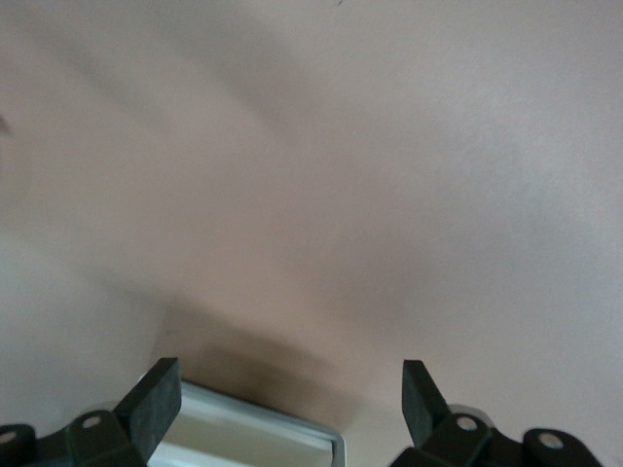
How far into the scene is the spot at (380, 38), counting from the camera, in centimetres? 27.0 cm.
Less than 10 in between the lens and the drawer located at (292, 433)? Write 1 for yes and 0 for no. 0
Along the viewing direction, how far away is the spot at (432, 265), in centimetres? 36.7 cm.
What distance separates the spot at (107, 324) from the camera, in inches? 17.7 in.
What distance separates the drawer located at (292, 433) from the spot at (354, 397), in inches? 3.9 in.
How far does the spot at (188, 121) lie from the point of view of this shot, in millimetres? 313 mm.
